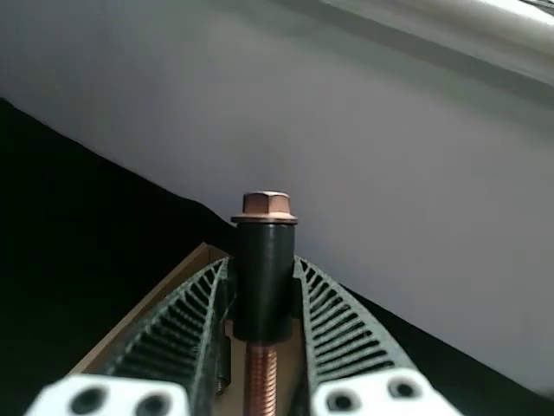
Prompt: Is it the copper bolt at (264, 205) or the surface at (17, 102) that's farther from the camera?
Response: the surface at (17, 102)

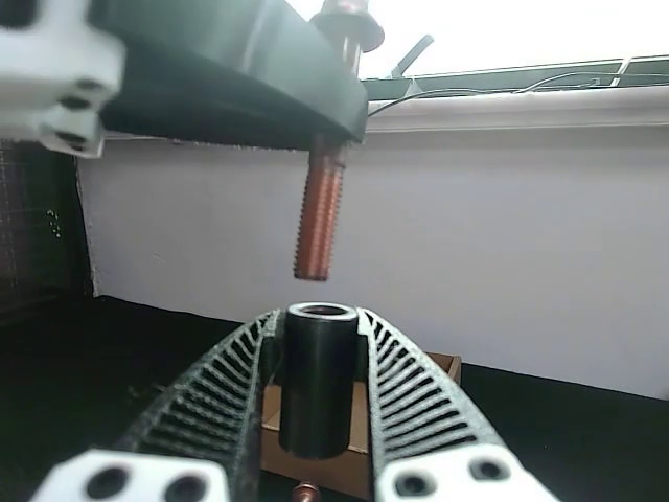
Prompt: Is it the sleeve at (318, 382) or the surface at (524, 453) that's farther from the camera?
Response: the surface at (524, 453)

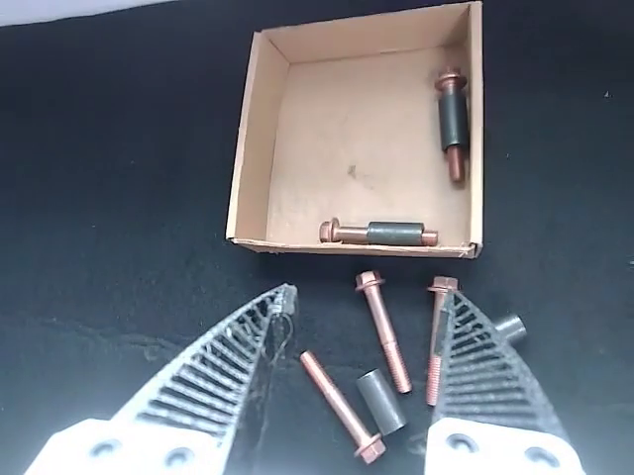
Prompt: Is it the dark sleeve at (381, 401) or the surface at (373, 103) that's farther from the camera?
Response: the surface at (373, 103)

